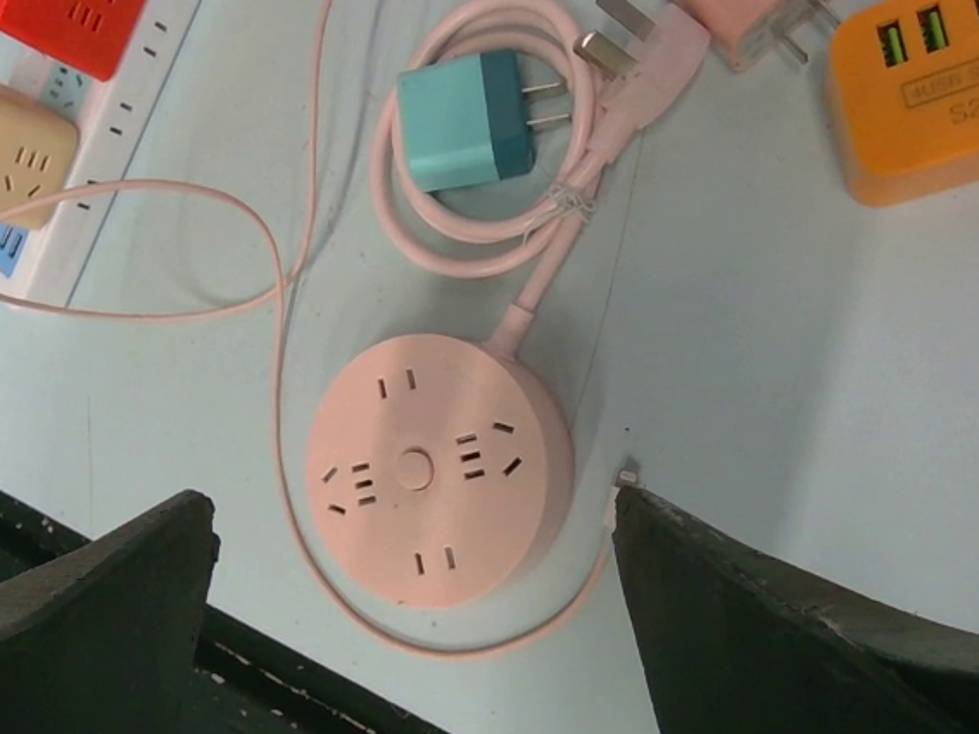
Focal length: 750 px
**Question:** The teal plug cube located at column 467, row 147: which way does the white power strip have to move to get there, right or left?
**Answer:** right

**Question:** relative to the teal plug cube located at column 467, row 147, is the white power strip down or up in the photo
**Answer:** down

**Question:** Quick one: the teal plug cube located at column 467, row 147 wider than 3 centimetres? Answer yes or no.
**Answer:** Yes.

